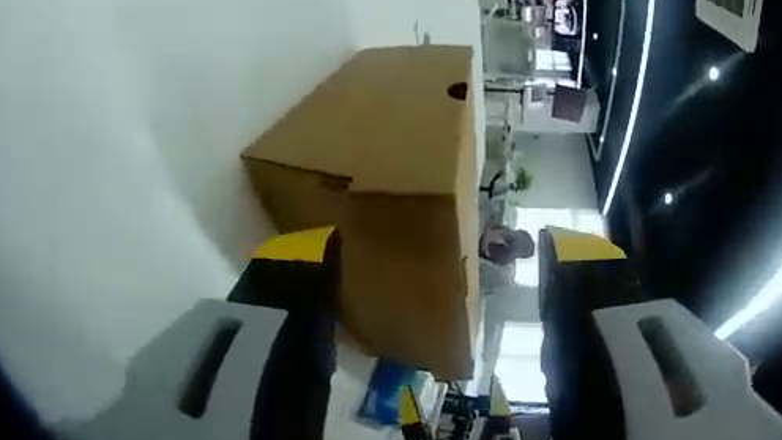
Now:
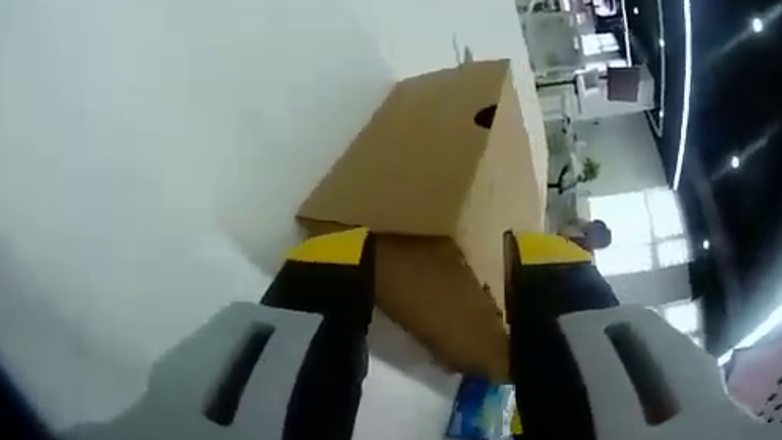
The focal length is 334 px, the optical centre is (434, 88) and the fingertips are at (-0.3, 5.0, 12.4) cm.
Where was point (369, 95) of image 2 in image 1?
[328, 58]
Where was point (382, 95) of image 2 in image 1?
[341, 60]
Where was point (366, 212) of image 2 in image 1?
[320, 160]
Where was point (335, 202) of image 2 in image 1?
[283, 147]
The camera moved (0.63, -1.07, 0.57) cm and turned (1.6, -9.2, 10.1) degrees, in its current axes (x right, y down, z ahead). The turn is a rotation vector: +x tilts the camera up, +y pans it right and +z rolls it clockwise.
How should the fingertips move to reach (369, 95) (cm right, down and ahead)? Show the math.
Same point in image 1: (328, 58)
Lens distortion: too large to triangulate
Depth by eye: about 23.6 cm
Right of the camera = (x - centre x) * depth / focal length = (369 - 434) * 23.6 / 334 = -4.6 cm
Down from the camera = (y - centre y) * depth / focal length = (95 - 88) * 23.6 / 334 = 0.5 cm
From the fingertips = (right, down, depth) - fingertips = (-4.6, 0.5, 23.6) - (-0.3, 5.0, 12.4) = (-4.3, -4.5, 11.2) cm
Would closing now pinch that exact spot? no
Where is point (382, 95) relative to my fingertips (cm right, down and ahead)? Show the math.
Same point in image 1: (341, 60)
Lens distortion: too large to triangulate
Depth by eye: about 25.0 cm
Right of the camera = (x - centre x) * depth / focal length = (382 - 434) * 25.0 / 334 = -3.9 cm
Down from the camera = (y - centre y) * depth / focal length = (95 - 88) * 25.0 / 334 = 0.5 cm
From the fingertips = (right, down, depth) - fingertips = (-3.9, 0.5, 25.0) - (-0.3, 5.0, 12.4) = (-3.6, -4.5, 12.6) cm
Would closing now pinch that exact spot? no
